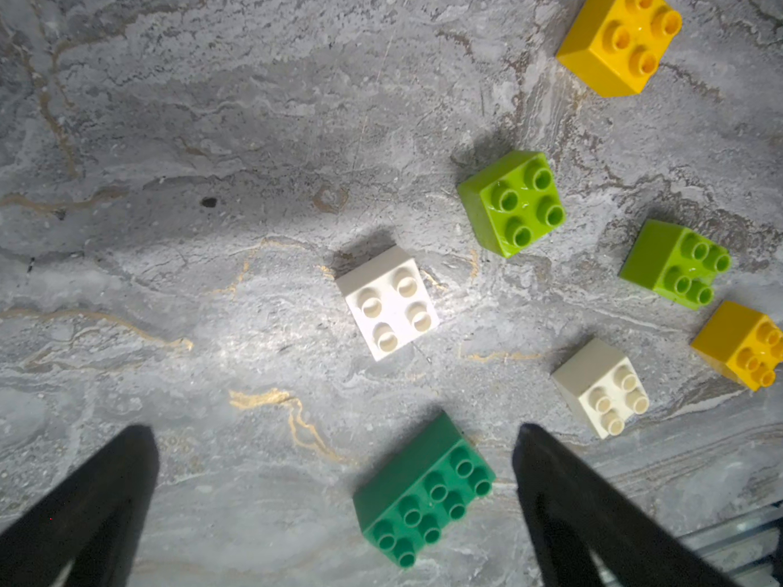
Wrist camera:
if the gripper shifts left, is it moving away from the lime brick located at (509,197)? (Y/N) Y
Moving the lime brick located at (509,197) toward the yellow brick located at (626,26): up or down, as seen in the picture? up
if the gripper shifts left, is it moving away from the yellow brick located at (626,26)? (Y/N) Y
